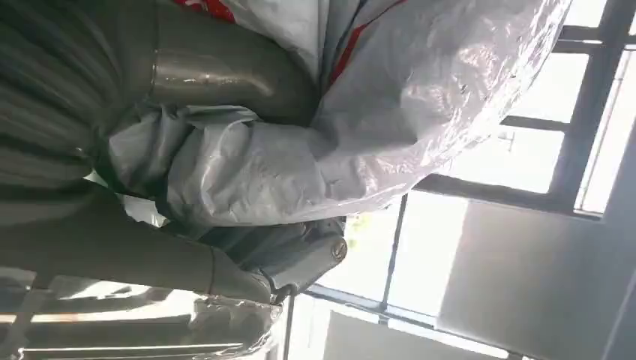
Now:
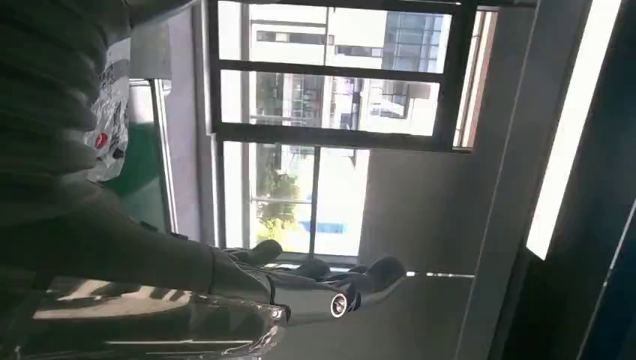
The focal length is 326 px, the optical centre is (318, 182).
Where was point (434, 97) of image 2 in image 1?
[556, 147]
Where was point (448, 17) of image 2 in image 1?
[586, 57]
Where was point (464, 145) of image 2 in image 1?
[588, 209]
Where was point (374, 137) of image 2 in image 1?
[476, 187]
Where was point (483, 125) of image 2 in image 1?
[622, 187]
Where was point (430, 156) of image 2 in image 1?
[544, 217]
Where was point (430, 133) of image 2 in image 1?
[545, 190]
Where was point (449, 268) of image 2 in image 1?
[558, 359]
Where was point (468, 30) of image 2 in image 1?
[610, 71]
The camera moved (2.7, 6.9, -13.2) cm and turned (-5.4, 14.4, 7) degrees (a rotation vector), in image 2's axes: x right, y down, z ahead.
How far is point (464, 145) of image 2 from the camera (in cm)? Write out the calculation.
Match in image 1: (588, 209)
Lens distortion: small
Corrected for the turn = (588, 209) rotated by (5.4, -14.4, -7) degrees = (471, 153)
Shift in y = 153 - 145 = 8 px, too small to triangulate
Depth: about 251.6 cm
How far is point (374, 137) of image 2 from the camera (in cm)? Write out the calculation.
Match in image 1: (476, 187)
Lens distortion: small
Corrected for the turn = (476, 187) rotated by (5.4, -14.4, -7) degrees = (382, 144)
Shift in x = 382 - 374 = 8 px, too small to triangulate
Depth: about 256.1 cm
